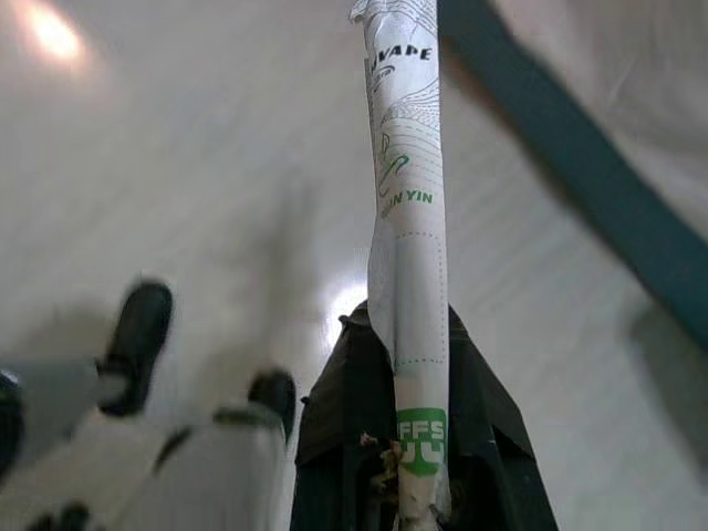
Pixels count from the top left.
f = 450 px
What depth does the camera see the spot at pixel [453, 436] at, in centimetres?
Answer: The depth is 6.3 centimetres.
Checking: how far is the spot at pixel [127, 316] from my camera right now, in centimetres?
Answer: Close to 61.3 centimetres.
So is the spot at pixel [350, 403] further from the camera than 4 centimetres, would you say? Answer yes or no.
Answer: yes
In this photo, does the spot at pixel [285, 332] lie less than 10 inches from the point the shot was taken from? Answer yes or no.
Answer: no
